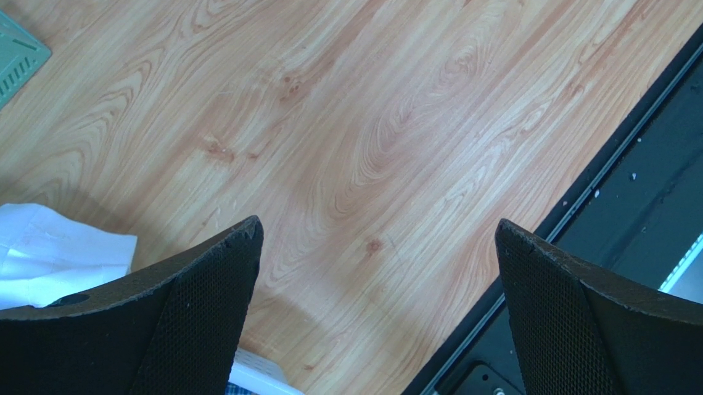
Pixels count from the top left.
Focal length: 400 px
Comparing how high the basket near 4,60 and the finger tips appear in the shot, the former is higher.
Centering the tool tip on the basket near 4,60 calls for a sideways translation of 30.2 centimeters left.
